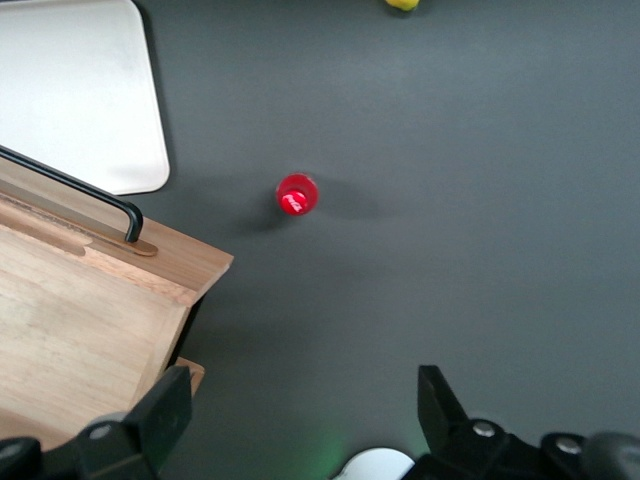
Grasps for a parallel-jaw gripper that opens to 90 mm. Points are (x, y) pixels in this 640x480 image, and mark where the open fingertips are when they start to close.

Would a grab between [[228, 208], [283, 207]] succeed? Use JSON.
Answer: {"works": false, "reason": "finger_hits_object"}

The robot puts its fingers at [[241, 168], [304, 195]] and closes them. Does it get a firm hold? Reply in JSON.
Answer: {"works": false, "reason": "finger_hits_object"}

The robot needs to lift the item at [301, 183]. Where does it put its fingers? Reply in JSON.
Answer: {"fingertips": [[268, 190], [323, 198]]}

